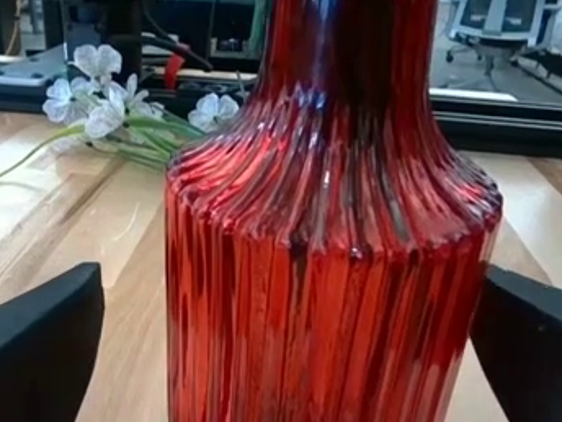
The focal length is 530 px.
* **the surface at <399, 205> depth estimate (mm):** 77
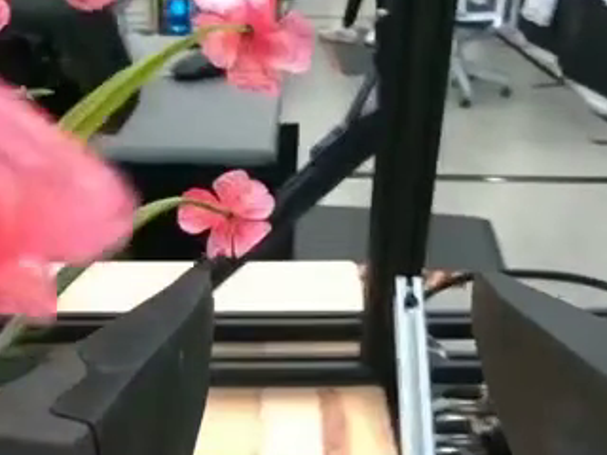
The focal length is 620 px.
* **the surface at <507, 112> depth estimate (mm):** 3471
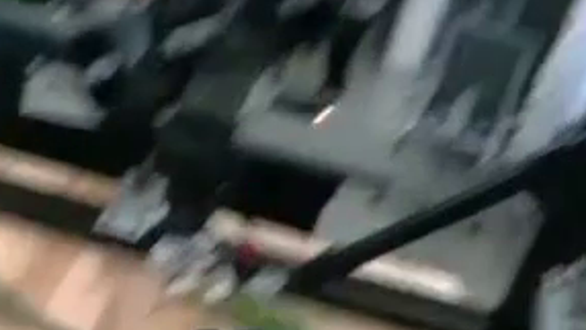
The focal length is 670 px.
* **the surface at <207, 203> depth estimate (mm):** 662
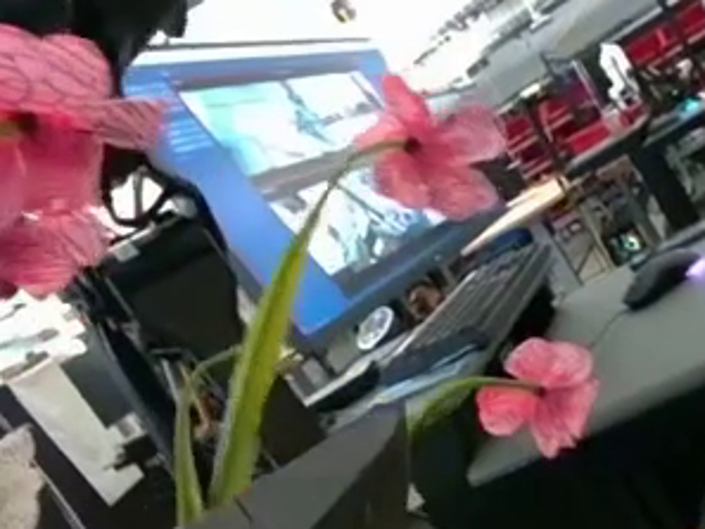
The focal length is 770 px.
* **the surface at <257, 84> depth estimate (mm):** 1110
